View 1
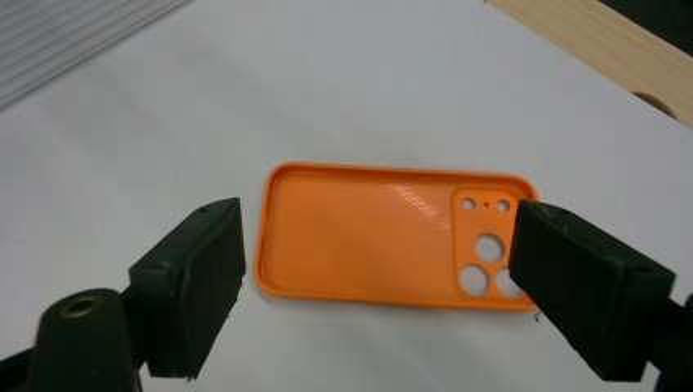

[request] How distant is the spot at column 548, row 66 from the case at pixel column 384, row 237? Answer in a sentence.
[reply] Going straight from the case at pixel column 384, row 237 to the spot at column 548, row 66 covers 0.174 meters.
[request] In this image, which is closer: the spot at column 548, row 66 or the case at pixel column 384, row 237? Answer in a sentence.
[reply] Of the two, the spot at column 548, row 66 and the case at pixel column 384, row 237, the one nearest the camera is the case at pixel column 384, row 237.
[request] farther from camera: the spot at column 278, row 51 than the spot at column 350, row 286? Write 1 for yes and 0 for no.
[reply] 1
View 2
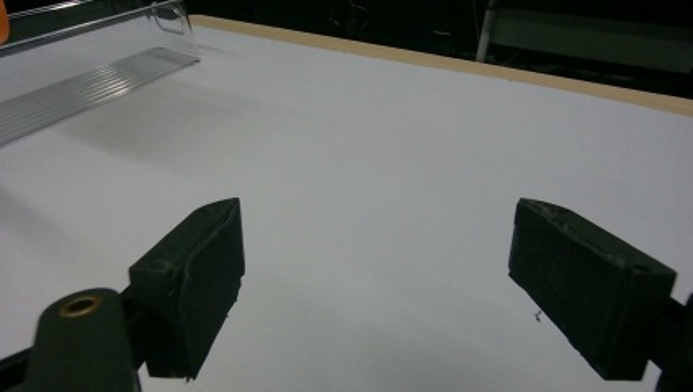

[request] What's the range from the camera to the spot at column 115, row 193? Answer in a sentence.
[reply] Seen from the camera, the spot at column 115, row 193 lies at a depth of 0.258 meters.
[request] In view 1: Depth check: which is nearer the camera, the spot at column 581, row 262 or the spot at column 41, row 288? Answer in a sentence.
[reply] Depth-wise, of the spot at column 581, row 262 and the spot at column 41, row 288, the nearer is the spot at column 581, row 262.
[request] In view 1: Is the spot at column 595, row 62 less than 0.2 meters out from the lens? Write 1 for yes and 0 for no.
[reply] 0
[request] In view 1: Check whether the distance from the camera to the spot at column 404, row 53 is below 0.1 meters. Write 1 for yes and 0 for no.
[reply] 0
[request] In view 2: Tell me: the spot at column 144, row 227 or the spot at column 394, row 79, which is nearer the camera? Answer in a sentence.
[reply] Comparing the spot at column 144, row 227 with the spot at column 394, row 79, the nearer to the camera is the spot at column 144, row 227.
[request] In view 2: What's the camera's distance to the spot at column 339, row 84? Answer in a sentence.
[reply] The spot at column 339, row 84 sits 0.381 meters from the camera.
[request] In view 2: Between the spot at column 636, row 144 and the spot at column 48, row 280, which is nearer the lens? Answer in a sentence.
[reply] Of the spot at column 48, row 280 and the spot at column 636, row 144, the lower depth value goes to the spot at column 48, row 280.
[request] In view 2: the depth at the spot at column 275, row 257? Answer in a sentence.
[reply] The distance between the lens and the spot at column 275, row 257 is 0.211 meters.
